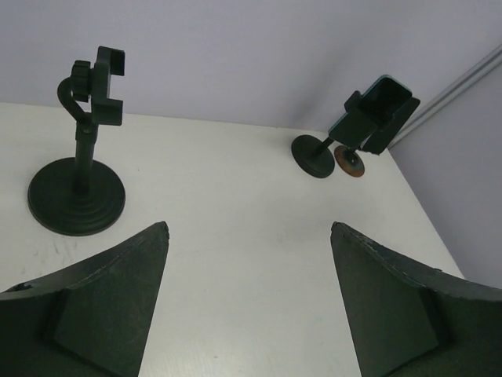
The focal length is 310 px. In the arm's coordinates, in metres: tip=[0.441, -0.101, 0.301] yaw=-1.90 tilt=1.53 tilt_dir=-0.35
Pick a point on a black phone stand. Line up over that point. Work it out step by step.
Black phone stand: pixel (75, 194)
Spot straight below the gripper: (132, 339)
Error right in the image ≈ -0.110 m
Error up in the image ≈ 0.155 m
Image right, in the arm's axes = (cos(yaw), sin(yaw)) = (cos(-1.90), sin(-1.90)) = (-0.323, -0.946)
Image up, in the arm's axes = (-sin(yaw), cos(yaw)) = (0.946, -0.323)
Move = error right × image right + error up × image up = -0.110 × (-0.323, -0.946) + 0.155 × (0.946, -0.323) = (0.182, 0.054) m
Target = tip + move = (0.441, -0.101) + (0.182, 0.054) = (0.623, -0.047) m
Distance to move = √(0.182² + 0.054²) = 0.190 m
Lined up already (within 0.02 m)? 0.190 ≥ 0.02, so no
